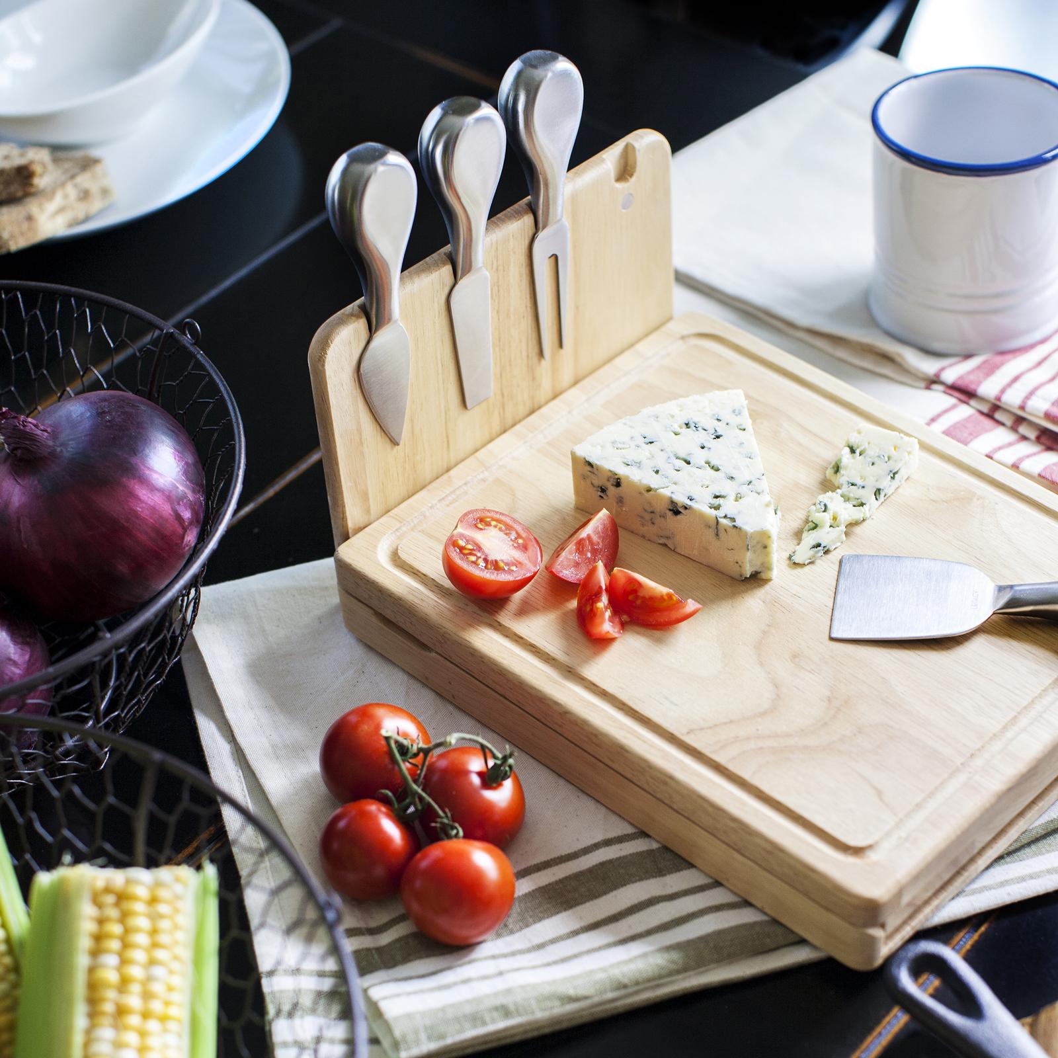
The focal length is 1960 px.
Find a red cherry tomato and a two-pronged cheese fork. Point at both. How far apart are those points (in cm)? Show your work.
Red cherry tomato: at (458, 890), depth ≈ 65.1 cm
Two-pronged cheese fork: at (545, 163), depth ≈ 74.2 cm
Difference in the image plane ≈ 26.1 cm
Depth difference = 74.2 - 65.1 = 9.1 cm
Distance = √(difference in the image plane² + depth difference²) = √(26.1² + 9.1²) = 27.6 cm
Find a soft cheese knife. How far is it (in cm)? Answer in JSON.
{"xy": [465, 218], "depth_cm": 71.8}
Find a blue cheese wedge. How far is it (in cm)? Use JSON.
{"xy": [686, 483], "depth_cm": 74.1}
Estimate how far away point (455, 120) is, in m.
0.687
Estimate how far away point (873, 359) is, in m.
0.870
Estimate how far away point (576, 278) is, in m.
0.797
